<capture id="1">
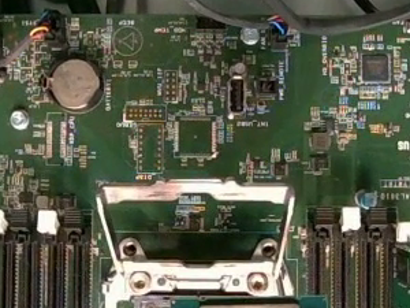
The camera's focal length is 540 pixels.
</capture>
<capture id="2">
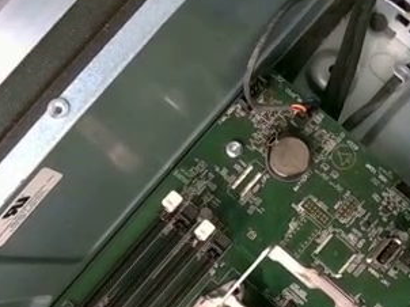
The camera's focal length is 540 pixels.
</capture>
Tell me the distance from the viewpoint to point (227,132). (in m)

0.275 meters

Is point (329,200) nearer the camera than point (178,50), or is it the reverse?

point (178,50)

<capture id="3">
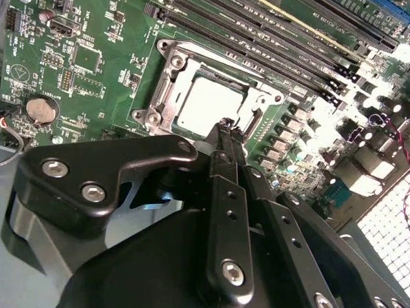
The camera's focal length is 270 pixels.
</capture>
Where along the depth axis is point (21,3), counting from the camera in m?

0.166 meters

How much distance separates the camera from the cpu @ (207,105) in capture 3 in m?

0.203 meters

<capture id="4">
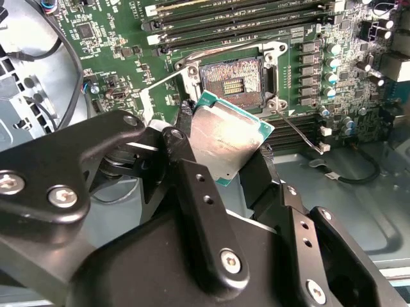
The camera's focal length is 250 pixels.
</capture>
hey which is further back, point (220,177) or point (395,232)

point (395,232)

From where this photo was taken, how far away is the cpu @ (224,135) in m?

0.144 meters

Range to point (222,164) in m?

0.152 meters

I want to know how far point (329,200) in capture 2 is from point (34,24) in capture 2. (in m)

0.187 meters

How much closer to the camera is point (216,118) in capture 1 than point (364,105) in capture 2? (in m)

0.064 meters

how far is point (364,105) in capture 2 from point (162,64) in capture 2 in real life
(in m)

0.150 meters

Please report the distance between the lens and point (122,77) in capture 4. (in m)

0.242 meters

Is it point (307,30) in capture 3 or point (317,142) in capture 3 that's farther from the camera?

point (317,142) in capture 3

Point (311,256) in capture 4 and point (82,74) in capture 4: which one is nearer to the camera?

point (311,256) in capture 4

